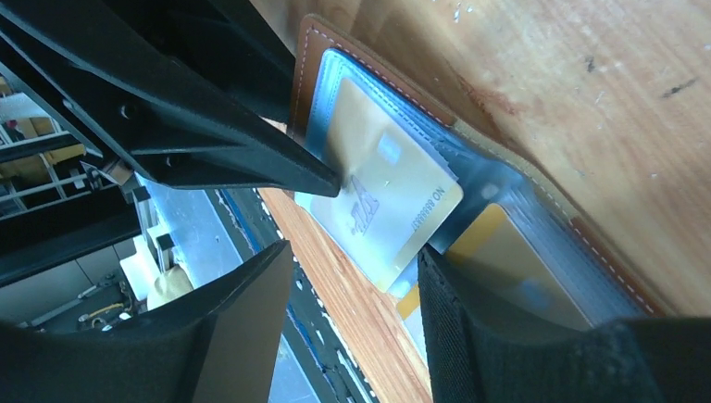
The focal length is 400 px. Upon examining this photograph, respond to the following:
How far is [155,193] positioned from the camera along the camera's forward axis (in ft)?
2.32

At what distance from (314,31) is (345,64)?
15 millimetres

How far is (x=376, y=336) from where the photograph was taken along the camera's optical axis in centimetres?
23.4

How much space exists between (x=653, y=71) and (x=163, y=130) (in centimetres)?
15.3

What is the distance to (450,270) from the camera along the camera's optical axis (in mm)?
109

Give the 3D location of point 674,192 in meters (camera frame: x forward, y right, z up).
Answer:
(0.087, 0.072, 0.002)

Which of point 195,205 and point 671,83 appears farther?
point 195,205

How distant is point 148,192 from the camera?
2.542 ft

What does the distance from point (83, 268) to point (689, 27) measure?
4593mm

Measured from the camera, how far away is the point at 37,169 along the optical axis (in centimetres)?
409.7

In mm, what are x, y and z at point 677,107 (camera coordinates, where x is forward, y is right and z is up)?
(81, 68, 20)

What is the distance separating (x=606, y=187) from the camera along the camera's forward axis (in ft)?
0.32

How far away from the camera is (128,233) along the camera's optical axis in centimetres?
405.8

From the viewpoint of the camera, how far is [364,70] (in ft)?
0.40

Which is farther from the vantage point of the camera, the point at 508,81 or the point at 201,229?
the point at 201,229

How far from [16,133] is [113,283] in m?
3.77

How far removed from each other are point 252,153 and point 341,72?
4.5cm

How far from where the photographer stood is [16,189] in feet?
13.41

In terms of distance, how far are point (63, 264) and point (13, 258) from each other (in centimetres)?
51.3

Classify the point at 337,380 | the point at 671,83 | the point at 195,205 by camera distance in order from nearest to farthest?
1. the point at 671,83
2. the point at 337,380
3. the point at 195,205

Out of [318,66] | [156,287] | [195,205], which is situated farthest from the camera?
[156,287]

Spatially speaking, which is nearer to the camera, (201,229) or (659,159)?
(659,159)

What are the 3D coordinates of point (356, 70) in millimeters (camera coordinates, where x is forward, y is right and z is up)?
(123, 1, 41)
